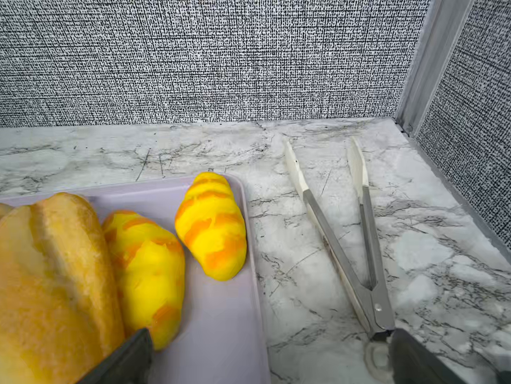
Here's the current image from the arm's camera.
* **the long loaf at (47,282) along-axis offset from the jaw tips:** 40 millimetres.
* **the lilac tray at (222,353) along-axis offset from the jaw tips:** 45 millimetres.
* **the long loaf at (47,282) horizontal side vs hand:** Left.
* **pre-approach end effector alignment for the lilac tray at (222,353):** Left: 34 millimetres and down: 73 millimetres.
